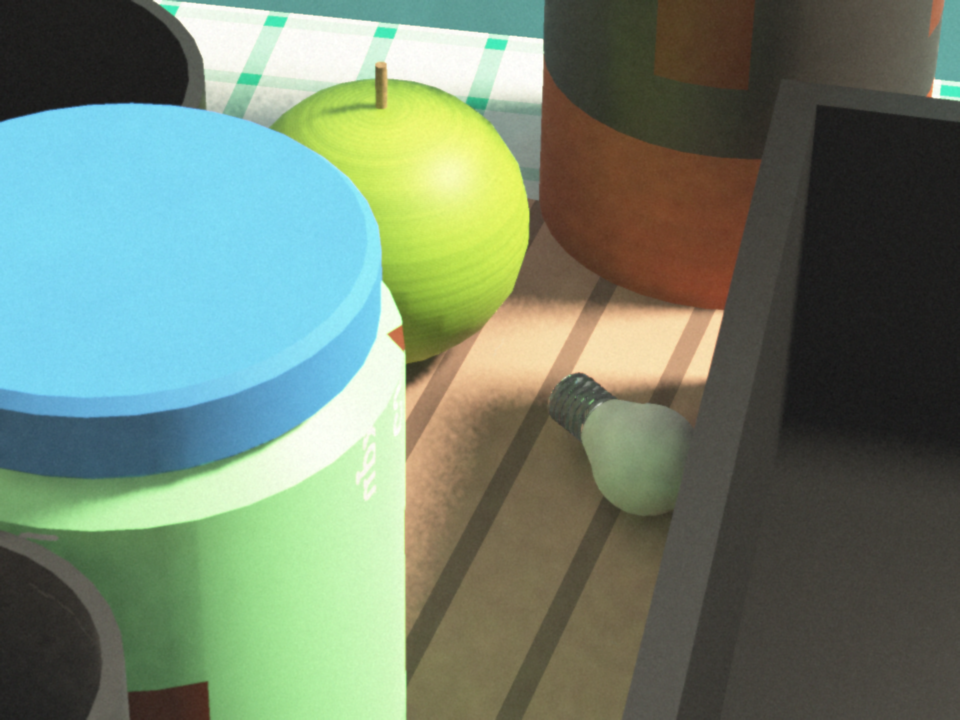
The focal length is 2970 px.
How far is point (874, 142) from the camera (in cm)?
58.8
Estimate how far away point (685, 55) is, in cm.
62.2
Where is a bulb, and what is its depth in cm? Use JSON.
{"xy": [625, 444], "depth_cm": 58.8}
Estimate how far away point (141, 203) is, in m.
0.460
